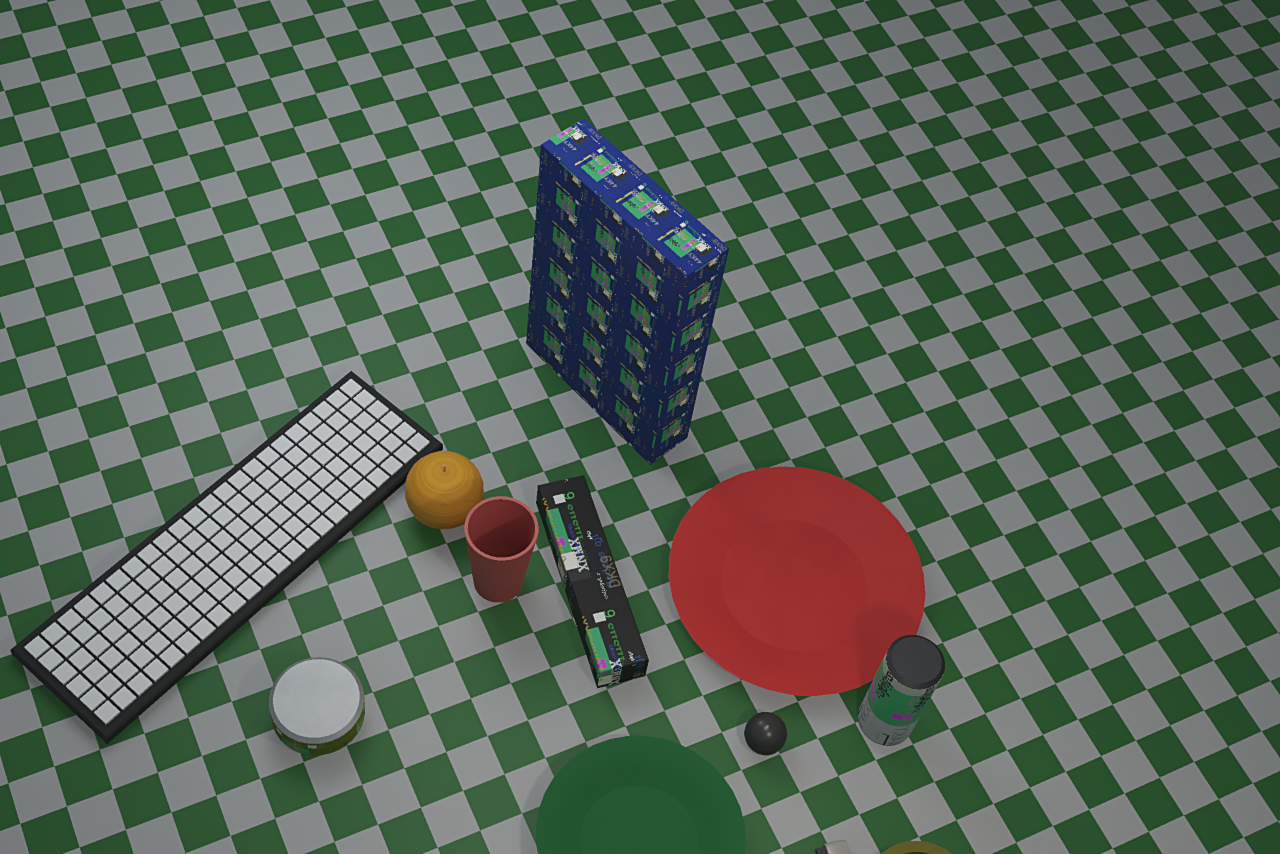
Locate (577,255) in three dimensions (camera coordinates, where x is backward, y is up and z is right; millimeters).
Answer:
(-1681, 163, -59)

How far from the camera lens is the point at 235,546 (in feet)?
5.554

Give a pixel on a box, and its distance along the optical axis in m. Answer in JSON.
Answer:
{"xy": [621, 289], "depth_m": 1.652}

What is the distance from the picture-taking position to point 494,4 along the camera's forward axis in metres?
2.151

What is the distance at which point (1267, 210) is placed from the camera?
2.089m

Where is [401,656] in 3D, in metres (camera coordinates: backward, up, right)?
(-1.665, -0.216, -0.225)

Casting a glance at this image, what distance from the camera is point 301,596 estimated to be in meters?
1.690

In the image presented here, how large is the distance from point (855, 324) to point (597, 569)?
0.443 metres

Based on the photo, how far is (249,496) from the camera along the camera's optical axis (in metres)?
1.724

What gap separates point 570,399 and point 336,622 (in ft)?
1.136

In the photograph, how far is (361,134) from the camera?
79.38 inches

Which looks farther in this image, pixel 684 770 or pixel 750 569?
pixel 750 569

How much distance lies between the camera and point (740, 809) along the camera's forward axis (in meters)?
1.590

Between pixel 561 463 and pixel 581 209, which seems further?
pixel 561 463

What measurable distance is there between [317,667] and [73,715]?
223mm

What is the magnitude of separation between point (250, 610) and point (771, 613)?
1.635 feet

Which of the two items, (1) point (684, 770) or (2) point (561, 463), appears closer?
(1) point (684, 770)

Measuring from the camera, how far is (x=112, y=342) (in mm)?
1828
